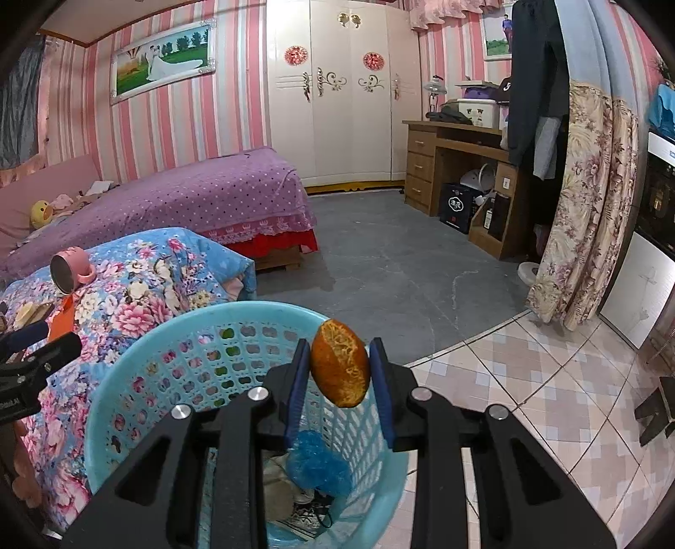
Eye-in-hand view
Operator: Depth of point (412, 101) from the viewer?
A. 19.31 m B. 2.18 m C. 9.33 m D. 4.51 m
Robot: B
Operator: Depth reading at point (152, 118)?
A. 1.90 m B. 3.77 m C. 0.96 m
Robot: A
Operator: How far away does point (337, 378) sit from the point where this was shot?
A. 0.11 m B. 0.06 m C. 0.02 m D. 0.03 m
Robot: A
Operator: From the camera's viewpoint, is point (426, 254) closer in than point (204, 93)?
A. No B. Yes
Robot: B
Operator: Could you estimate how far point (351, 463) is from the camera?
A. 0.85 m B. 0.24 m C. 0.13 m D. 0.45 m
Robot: B
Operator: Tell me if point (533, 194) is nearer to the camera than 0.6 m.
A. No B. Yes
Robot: A
